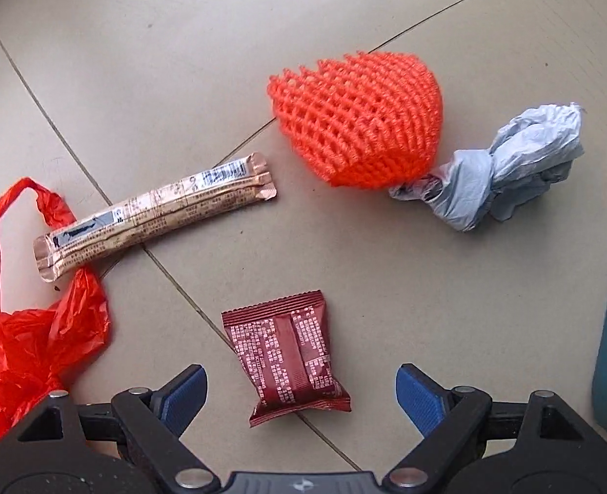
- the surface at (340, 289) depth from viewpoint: 21 centimeters.
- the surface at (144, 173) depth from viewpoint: 21 centimeters.
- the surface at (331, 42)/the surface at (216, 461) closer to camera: The surface at (216, 461).
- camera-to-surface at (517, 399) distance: 21 centimeters.
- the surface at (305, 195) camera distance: 22 centimeters.
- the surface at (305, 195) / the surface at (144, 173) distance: 10 centimeters.
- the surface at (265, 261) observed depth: 21 centimeters.
